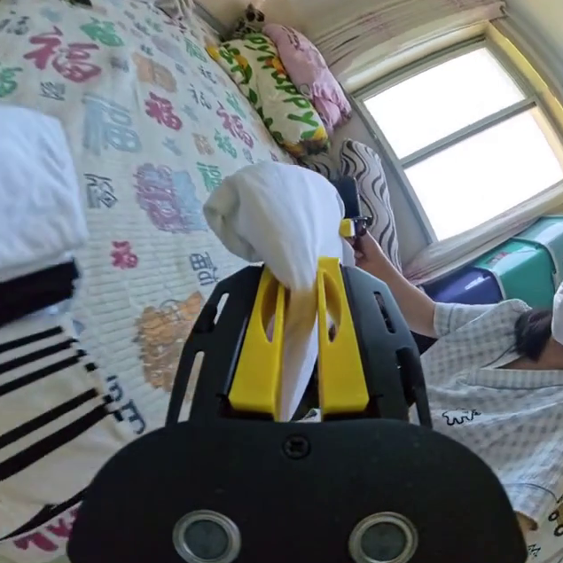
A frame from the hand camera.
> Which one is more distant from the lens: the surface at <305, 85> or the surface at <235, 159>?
The surface at <305, 85>.
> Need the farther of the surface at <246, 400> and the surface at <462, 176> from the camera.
The surface at <462, 176>.
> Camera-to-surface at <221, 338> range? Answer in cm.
8.2 centimeters.
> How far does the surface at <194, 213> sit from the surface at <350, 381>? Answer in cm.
53.0 centimeters.
